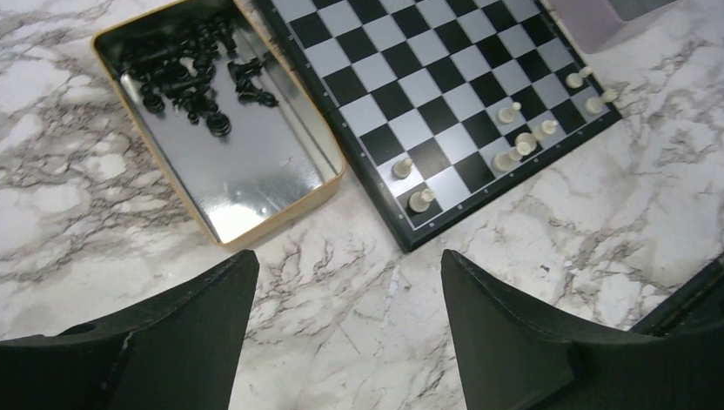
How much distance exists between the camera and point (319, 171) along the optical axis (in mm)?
335

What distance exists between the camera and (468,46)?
0.378 m

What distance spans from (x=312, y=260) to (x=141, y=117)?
0.187 metres

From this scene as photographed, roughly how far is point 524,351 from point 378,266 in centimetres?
25.7

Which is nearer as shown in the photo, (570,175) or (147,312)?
(147,312)

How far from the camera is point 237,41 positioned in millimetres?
348

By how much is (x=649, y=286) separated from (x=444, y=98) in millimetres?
279

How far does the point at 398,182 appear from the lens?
0.331 metres

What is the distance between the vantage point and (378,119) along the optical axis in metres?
0.342

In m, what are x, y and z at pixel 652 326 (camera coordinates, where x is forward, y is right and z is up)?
(0.359, 0.284, -0.119)

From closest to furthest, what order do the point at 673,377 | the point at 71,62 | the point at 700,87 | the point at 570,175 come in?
the point at 673,377 < the point at 71,62 < the point at 570,175 < the point at 700,87

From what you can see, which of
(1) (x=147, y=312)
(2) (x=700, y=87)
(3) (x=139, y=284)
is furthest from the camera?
(2) (x=700, y=87)

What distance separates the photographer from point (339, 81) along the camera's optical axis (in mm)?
345

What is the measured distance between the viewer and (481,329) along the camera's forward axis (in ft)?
0.324

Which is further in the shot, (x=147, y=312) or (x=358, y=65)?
(x=358, y=65)

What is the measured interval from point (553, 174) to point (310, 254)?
0.257 m

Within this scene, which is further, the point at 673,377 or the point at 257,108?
the point at 257,108

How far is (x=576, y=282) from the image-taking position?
35.7cm

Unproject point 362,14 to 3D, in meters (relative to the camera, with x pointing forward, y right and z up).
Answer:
(0.365, 0.000, 0.184)

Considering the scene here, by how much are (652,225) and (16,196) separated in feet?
1.905

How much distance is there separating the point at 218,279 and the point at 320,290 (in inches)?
8.33

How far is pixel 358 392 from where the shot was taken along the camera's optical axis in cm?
30.1

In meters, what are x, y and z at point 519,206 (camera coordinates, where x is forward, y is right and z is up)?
(0.365, 0.153, -0.002)
